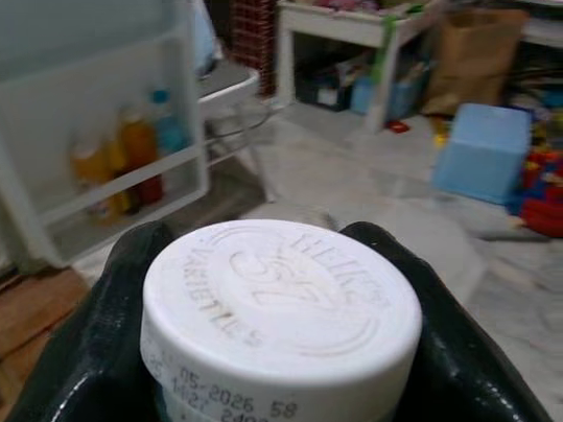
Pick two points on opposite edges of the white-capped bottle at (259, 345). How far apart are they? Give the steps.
Real size ≈ 3.8 cm
Endpoints: (139, 345), (417, 345)
Size in the image = 417 - 139 = 278 px
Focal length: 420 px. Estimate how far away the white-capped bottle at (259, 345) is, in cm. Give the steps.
Depth = focal length * real size / size in the image = 420 * 3.8 / 278 = 5.7 cm
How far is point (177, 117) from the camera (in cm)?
84.4
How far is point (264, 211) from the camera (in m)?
1.294
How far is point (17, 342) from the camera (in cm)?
82.8
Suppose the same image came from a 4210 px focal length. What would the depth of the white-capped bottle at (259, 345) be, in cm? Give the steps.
Depth = focal length * real size / size in the image = 4210 * 3.8 / 278 = 57.5 cm
